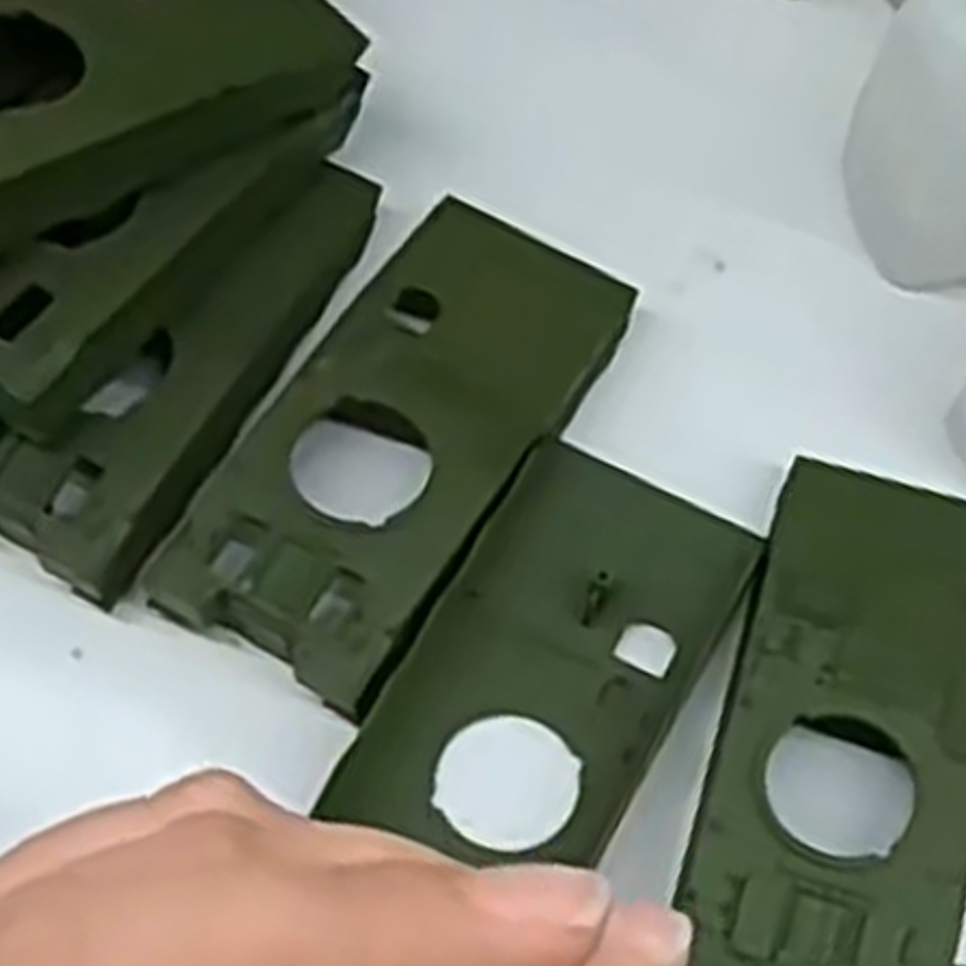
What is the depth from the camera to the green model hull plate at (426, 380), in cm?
32.0
